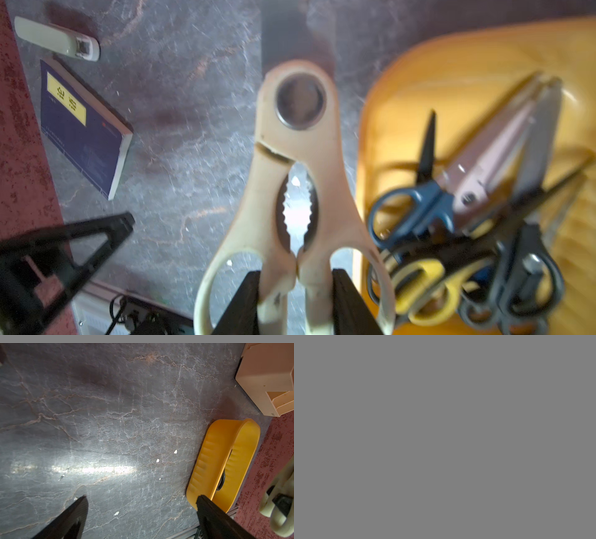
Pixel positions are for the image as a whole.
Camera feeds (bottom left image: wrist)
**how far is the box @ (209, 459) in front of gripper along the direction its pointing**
0.145 m in the pointing direction.

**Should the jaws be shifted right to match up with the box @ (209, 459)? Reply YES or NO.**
YES

